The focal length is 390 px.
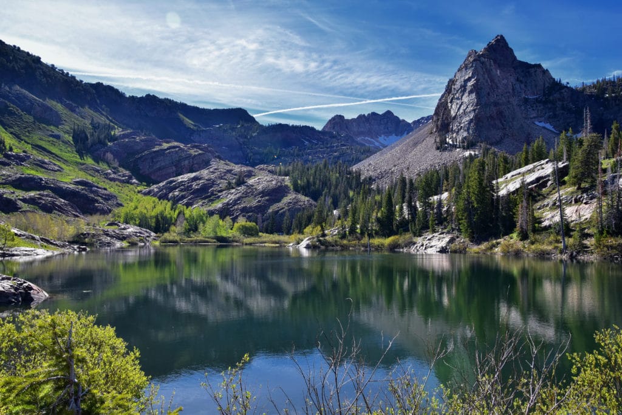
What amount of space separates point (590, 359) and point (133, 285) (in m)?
53.6

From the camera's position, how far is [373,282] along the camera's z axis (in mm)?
56344

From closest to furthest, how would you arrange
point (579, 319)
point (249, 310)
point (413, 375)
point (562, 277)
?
point (413, 375) < point (579, 319) < point (249, 310) < point (562, 277)

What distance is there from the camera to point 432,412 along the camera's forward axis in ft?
36.1

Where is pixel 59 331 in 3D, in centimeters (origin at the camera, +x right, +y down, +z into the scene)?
(-583, 287, 901)

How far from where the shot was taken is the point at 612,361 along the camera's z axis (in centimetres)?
1189

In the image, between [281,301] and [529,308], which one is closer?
[529,308]

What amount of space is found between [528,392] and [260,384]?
13165 mm

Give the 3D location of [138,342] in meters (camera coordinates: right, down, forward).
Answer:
(-12.72, 9.97, 28.64)

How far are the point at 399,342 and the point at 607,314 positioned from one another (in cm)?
1889

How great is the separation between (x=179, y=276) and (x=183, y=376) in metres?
42.8

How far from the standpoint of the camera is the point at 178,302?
43.5 meters

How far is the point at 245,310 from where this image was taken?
40188 mm

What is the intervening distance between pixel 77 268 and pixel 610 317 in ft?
252

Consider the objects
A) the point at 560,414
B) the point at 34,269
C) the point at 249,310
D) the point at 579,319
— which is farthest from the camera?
the point at 34,269

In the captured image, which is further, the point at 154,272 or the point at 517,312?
the point at 154,272

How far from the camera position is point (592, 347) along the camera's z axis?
81.4 ft

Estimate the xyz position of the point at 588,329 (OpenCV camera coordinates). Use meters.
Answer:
(20.61, 9.05, 28.86)

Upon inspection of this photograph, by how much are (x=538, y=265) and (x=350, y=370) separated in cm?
5876

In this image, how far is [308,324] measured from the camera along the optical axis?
34375 mm

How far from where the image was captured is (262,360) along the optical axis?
25812mm

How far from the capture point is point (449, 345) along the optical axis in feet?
87.1
